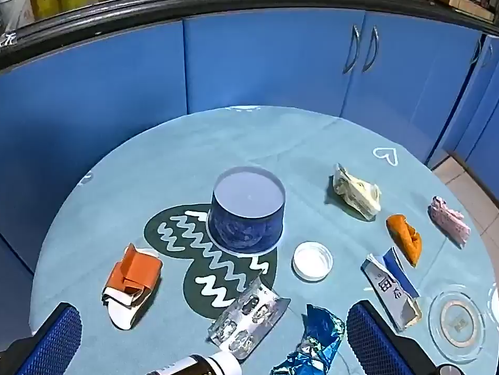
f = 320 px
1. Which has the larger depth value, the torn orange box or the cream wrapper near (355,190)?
cream wrapper
